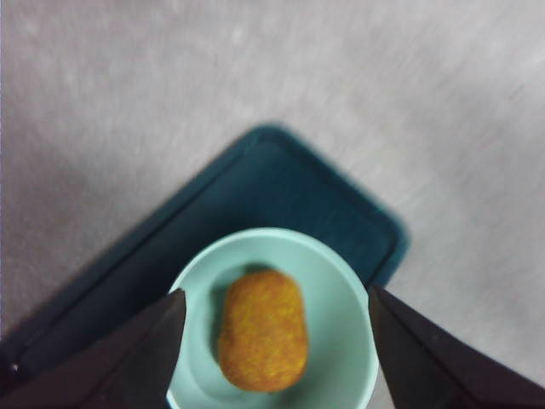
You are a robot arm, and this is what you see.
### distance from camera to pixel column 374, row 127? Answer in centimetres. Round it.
37

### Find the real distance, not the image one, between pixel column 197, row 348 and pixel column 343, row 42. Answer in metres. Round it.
0.33

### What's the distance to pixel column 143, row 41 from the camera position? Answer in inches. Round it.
14

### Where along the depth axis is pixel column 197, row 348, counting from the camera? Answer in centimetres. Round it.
25

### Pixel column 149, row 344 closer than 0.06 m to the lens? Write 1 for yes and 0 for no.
0

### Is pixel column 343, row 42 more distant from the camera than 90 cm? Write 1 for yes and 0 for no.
0

